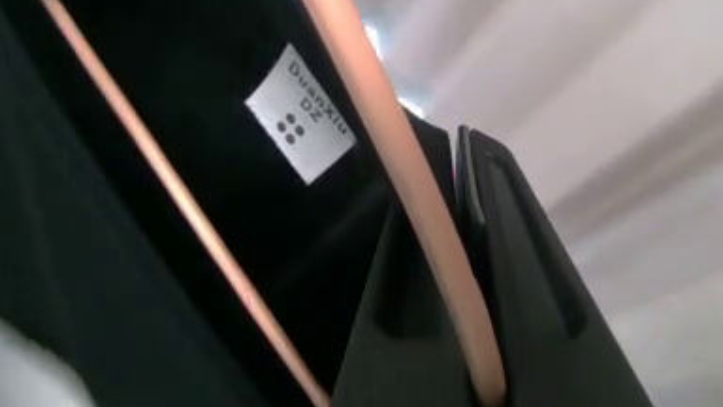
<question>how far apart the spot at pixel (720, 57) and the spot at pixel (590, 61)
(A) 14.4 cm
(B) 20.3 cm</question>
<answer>(B) 20.3 cm</answer>
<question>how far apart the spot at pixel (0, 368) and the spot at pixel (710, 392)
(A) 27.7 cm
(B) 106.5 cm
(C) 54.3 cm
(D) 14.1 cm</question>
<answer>(B) 106.5 cm</answer>
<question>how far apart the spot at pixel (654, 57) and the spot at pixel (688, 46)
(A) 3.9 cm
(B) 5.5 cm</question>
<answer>(B) 5.5 cm</answer>
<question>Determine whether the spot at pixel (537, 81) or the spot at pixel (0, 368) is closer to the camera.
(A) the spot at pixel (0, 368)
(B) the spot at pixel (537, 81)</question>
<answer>(A) the spot at pixel (0, 368)</answer>
